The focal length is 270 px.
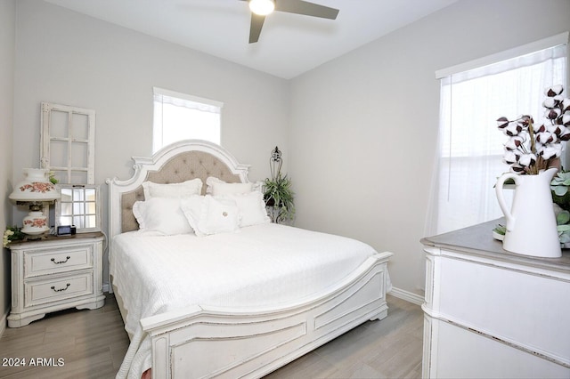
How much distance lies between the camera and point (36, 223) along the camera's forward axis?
2281 millimetres

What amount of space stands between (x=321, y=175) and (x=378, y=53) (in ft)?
5.30

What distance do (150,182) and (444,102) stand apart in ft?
10.1

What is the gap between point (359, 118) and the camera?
3246mm

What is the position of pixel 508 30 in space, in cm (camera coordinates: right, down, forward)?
(178, -126, 214)

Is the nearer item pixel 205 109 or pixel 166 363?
pixel 166 363

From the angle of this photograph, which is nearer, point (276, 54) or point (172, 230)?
point (172, 230)

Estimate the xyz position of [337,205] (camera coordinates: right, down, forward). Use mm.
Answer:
(693, 215, 3521)

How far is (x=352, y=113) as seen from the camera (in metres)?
3.33

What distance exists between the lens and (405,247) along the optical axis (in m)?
2.81

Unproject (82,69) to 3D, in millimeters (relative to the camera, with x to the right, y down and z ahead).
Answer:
(-2007, -1187, 2668)

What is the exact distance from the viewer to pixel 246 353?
1.49 metres

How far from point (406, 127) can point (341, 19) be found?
1279mm

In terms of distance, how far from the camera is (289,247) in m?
2.11

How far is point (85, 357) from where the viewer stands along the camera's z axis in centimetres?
179

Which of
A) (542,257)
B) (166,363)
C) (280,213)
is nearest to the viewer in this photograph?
(542,257)

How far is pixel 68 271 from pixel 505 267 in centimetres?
298

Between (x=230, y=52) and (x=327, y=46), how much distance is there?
47.8 inches

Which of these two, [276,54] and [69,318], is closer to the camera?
[69,318]

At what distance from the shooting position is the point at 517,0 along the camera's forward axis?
2.10 m

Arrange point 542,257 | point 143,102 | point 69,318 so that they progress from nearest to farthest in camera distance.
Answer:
point 542,257
point 69,318
point 143,102

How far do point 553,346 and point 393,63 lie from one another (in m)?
2.84

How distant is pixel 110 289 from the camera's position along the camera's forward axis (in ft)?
9.11
